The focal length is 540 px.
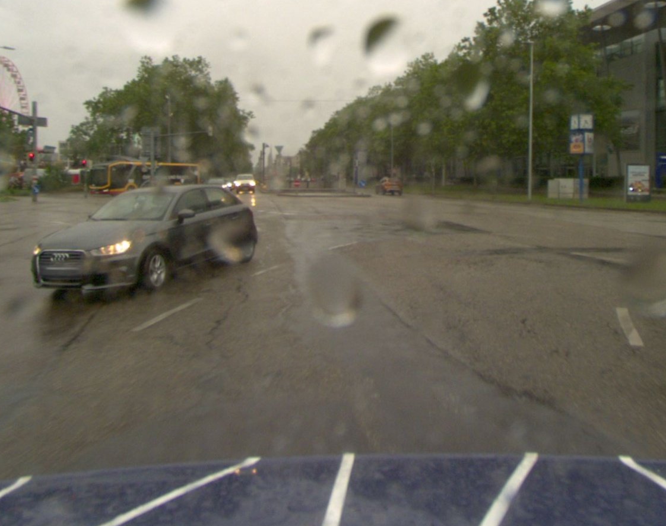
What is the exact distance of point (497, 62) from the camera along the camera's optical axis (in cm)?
4162

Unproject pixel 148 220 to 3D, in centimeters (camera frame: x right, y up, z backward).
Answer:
(-301, 73, -898)

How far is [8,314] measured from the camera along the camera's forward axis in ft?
23.1

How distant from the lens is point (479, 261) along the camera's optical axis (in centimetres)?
964

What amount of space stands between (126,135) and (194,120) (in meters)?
10.8

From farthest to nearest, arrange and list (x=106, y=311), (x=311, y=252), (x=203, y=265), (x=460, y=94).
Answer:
(x=460, y=94) → (x=311, y=252) → (x=203, y=265) → (x=106, y=311)

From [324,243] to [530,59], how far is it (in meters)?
34.2

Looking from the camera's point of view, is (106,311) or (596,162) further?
(596,162)

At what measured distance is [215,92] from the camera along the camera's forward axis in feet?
214

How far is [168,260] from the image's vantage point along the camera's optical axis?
7585 millimetres

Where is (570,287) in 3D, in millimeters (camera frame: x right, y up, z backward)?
(3306, -316, -7497)

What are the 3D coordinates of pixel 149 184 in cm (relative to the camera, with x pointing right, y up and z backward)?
(-1764, 780, -5255)

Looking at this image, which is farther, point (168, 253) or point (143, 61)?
point (143, 61)

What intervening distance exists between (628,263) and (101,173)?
50.0 m

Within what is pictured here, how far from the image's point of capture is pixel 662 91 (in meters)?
56.5

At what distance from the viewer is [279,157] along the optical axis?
48.4 meters

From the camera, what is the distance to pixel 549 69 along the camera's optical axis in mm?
36815

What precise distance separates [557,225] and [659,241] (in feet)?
11.2

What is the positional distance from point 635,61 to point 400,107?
93.7ft

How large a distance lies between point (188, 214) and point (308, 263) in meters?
2.48

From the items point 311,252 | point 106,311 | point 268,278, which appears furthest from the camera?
point 311,252

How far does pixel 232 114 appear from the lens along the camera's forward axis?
6491cm
